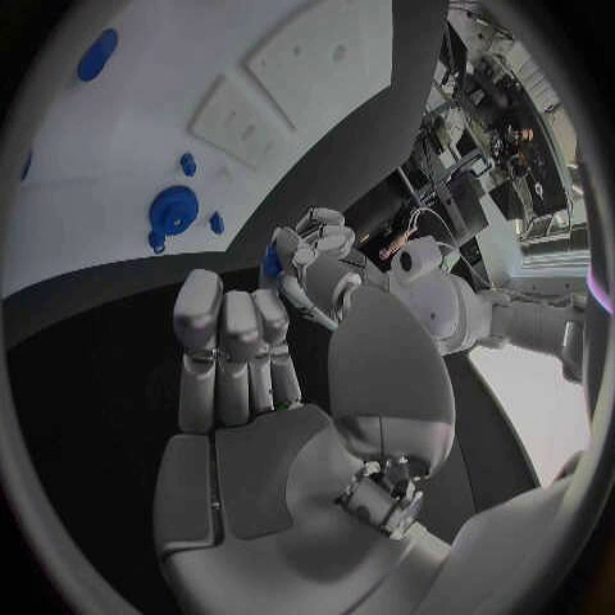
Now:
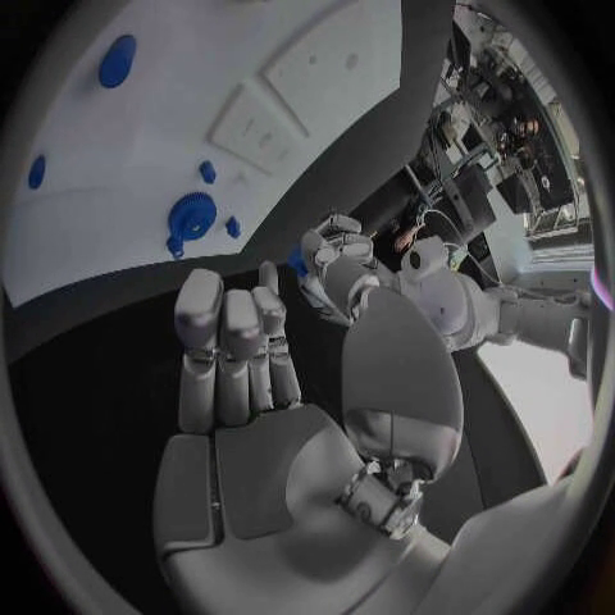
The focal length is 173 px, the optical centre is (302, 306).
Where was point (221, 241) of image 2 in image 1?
[204, 237]
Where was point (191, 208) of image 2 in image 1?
[172, 202]
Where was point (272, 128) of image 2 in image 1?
[255, 120]
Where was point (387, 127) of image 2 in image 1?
[379, 126]
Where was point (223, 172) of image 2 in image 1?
[205, 165]
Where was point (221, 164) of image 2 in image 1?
[202, 157]
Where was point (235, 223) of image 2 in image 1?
[218, 219]
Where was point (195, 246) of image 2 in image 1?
[177, 242]
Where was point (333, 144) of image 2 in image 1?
[322, 140]
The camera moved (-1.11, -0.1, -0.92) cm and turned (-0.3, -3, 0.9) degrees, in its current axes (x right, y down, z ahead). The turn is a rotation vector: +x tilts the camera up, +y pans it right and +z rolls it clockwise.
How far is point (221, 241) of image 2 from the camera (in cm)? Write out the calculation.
Same point in image 1: (204, 237)
Lens distortion: too large to triangulate
Depth: about 27.5 cm
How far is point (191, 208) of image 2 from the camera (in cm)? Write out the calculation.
Same point in image 1: (172, 202)
Lens distortion: too large to triangulate
Depth: about 15.7 cm
